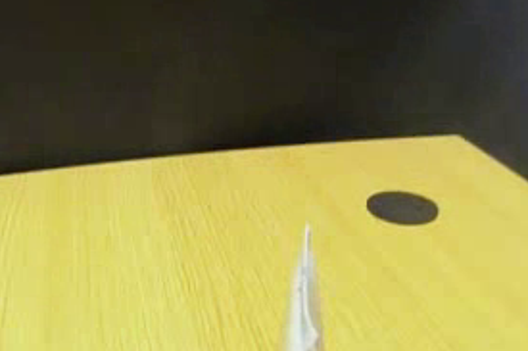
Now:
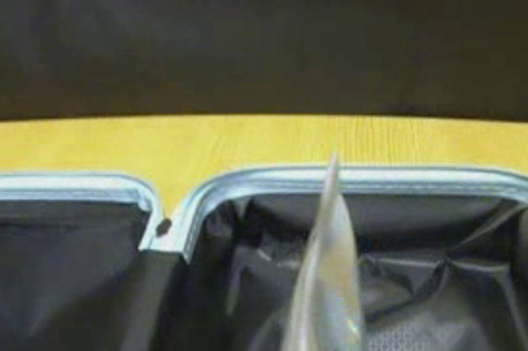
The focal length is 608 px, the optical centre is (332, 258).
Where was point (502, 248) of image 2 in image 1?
out of view
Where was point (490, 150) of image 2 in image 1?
out of view
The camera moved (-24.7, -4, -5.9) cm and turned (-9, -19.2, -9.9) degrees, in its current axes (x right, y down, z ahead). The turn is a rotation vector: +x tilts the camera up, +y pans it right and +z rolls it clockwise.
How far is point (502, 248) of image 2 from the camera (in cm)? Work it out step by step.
Same point in image 1: out of view, so can't triangulate
Depth by eye: about 37.4 cm
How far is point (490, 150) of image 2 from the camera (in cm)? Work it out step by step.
Same point in image 1: out of view, so can't triangulate
Depth by eye: about 51.2 cm
